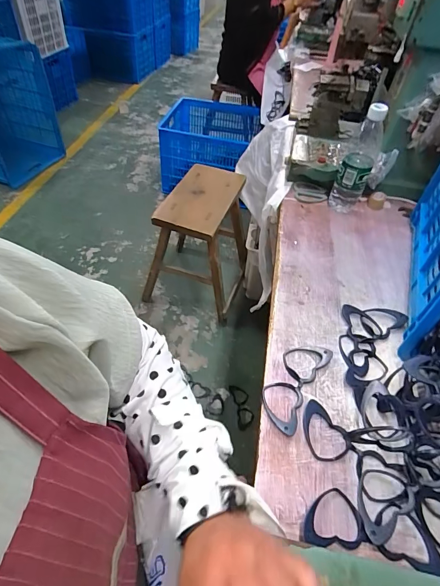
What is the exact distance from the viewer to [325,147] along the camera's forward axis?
0.86 metres

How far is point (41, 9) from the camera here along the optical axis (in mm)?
1952

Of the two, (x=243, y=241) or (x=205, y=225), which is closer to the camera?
(x=205, y=225)

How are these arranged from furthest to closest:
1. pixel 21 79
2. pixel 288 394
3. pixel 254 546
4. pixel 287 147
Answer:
1. pixel 21 79
2. pixel 287 147
3. pixel 288 394
4. pixel 254 546

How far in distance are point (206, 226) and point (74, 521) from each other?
1.00 meters

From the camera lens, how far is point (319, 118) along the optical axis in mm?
924

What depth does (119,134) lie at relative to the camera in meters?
2.40

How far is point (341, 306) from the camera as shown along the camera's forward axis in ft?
2.03

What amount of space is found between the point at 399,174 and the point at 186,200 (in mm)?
667

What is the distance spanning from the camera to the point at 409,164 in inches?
31.31

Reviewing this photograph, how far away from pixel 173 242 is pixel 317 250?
3.935 ft

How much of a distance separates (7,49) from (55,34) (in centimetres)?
65.2

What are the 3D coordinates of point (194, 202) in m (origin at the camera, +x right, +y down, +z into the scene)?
(-0.093, -0.323, 1.206)

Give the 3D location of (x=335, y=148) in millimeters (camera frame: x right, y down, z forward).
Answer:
(296, -372, 875)

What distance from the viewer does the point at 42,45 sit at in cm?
211.2

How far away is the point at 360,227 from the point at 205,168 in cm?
72.1

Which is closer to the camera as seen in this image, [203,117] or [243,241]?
[243,241]

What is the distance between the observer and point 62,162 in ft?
7.22

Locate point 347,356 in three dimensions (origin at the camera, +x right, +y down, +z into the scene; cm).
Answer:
(20.1, 9.8, 55.3)

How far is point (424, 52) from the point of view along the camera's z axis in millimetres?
662

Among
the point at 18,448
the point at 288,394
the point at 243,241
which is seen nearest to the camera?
the point at 18,448

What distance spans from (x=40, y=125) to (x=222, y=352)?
6.101 feet

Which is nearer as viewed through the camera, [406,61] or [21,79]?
[406,61]
